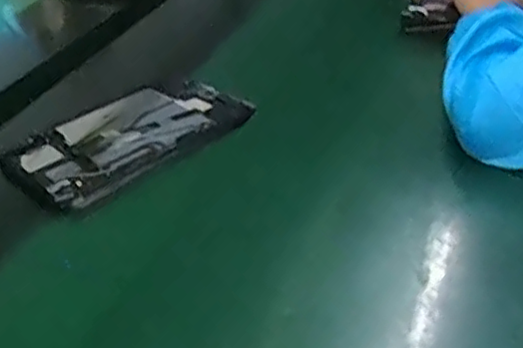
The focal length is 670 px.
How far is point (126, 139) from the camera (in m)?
0.721
